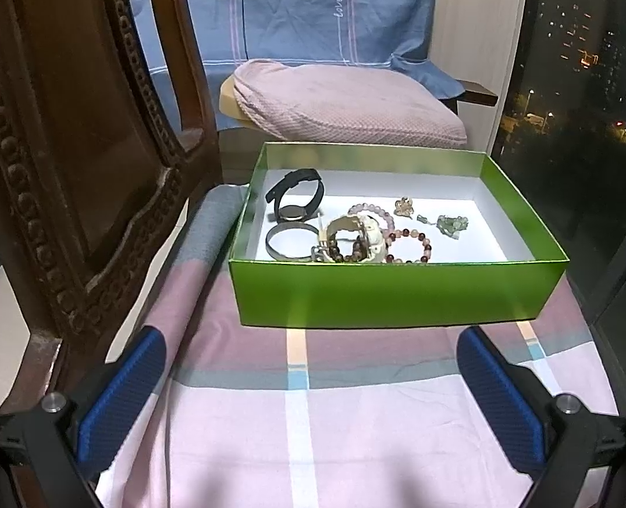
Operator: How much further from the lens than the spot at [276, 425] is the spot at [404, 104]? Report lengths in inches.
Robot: 11.6
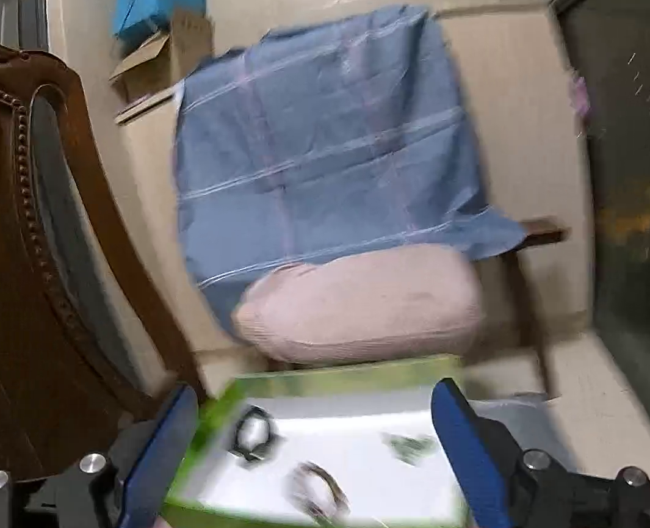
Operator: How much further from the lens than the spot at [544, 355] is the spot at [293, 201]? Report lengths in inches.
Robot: 9.8
